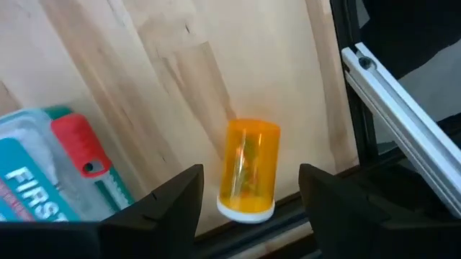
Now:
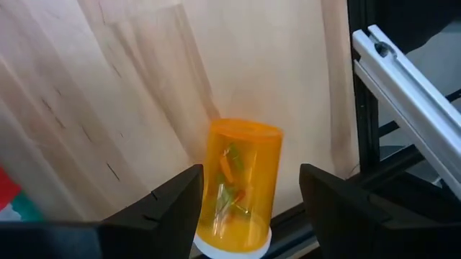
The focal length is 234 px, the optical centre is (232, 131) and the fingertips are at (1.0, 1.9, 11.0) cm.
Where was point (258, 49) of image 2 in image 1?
[266, 68]
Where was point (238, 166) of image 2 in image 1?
[250, 155]
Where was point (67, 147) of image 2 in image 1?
[135, 140]
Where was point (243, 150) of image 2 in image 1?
[253, 142]
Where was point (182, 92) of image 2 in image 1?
[209, 101]
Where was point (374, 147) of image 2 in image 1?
[371, 143]
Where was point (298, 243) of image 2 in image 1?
[298, 220]
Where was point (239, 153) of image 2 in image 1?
[251, 145]
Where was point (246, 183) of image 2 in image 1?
[256, 168]
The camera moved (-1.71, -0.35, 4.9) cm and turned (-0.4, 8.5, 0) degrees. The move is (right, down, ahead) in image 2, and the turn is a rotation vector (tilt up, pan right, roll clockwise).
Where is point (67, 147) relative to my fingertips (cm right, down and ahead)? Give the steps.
In image 1: (135, 140)
Lens distortion: small
Without the rotation = (135, 140) rotated by (0.4, -8.5, 0) degrees = (91, 139)
Shift in x = 91 - 67 = 24 px
Pixels from centre = 91 - 232 = -141 px
Depth = (focal length * move right - pixels from centre * move ahead) / shift = (234 * (-1.71) - (-141) * 4.9) / 24 = (-400.14 - (-690.9)) / 24 = 290.76 / 24 = 12.1 cm
Right of the camera ≈ -8.7 cm
Down from the camera ≈ 0.8 cm
Offset = (right, down, depth) - fingertips = (-8.7, 0.8, 12.1) - (1.0, 1.9, 11.0) = (-9.7, -1.1, 1.1) cm
Between the fingers? no
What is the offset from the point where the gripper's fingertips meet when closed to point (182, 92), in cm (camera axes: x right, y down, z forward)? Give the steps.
In image 1: (209, 101)
Lens distortion: small
Without the rotation = (209, 101) rotated by (0.4, -8.5, 0) degrees = (173, 99)
Shift in x = 173 - 182 = -9 px, too small to triangulate
Depth ≈ 12.5 cm
Right of the camera = (x - centre x) * depth / focal length = (182 - 232) * 12.5 / 234 = -2.7 cm
Down from the camera = (y - centre y) * depth / focal length = (92 - 131) * 12.5 / 234 = -2.1 cm
Offset = (right, down, depth) - fingertips = (-2.7, -2.1, 12.5) - (1.0, 1.9, 11.0) = (-3.7, -4.0, 1.5) cm
Between the fingers? no
